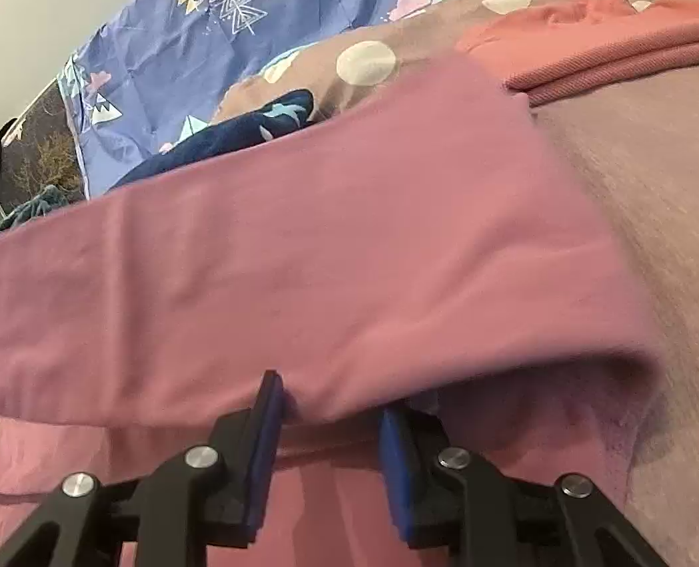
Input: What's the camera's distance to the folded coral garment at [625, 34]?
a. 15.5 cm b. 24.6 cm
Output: a.
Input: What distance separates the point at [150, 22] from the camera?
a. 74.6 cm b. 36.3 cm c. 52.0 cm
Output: a.
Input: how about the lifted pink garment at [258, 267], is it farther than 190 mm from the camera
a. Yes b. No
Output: b.
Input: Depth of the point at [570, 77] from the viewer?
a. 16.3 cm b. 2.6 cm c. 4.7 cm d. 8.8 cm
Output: a.
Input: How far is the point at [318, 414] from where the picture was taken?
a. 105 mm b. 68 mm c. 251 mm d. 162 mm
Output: a.
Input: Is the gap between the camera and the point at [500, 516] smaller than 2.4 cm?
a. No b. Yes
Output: a.
